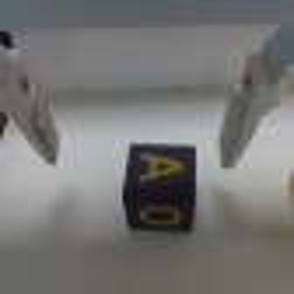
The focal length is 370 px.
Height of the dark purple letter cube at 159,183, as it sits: 3.4 cm
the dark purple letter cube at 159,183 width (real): 3.4 cm
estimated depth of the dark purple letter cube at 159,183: 17.9 cm
